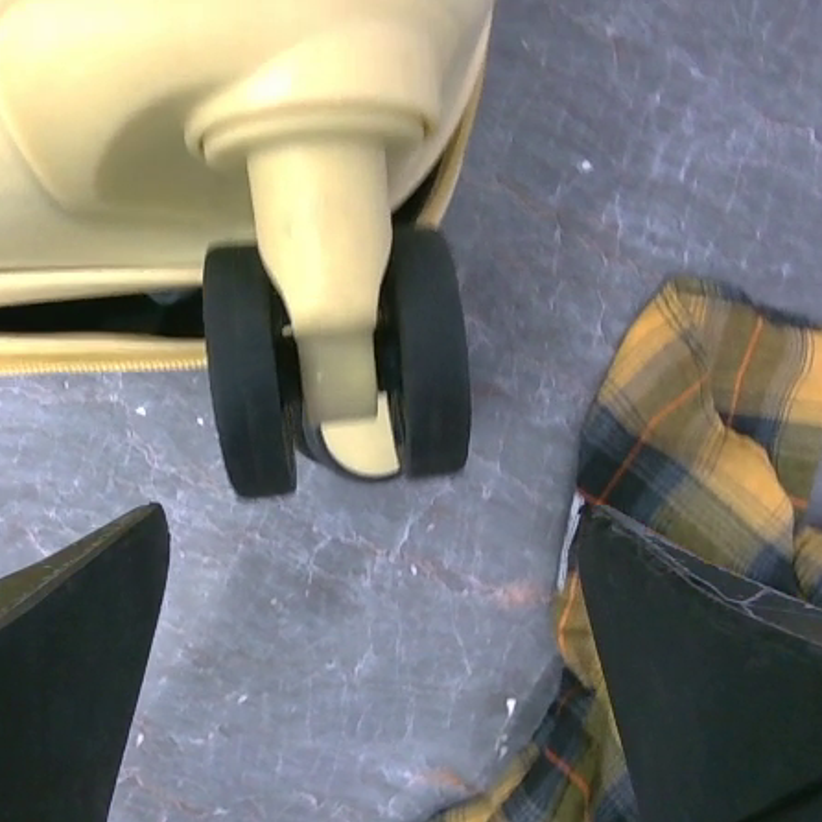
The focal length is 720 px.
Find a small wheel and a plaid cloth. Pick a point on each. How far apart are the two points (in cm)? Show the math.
Small wheel: pixel (251, 367), depth: about 12.9 cm
Plaid cloth: pixel (717, 402), depth: about 34.1 cm
Difference across the image: about 18.4 cm
Depth difference = 34.1 - 12.9 = 21.2 cm
Straight-line distance = sqrt(difference across the image^2 + depth difference^2) = sqrt(18.4^2 + 21.2^2) = 28.1 cm
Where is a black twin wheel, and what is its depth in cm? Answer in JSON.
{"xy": [422, 358], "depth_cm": 13.3}
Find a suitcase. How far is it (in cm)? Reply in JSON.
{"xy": [50, 181], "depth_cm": 11.6}
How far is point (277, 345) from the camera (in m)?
0.132
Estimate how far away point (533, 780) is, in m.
0.318
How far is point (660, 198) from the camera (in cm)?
32.7
